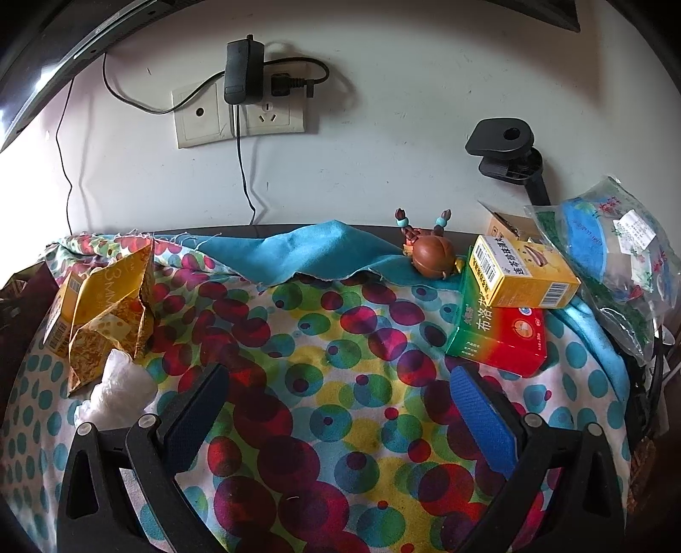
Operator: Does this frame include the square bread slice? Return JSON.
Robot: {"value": false}
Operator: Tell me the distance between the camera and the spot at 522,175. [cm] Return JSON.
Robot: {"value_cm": 21.4}
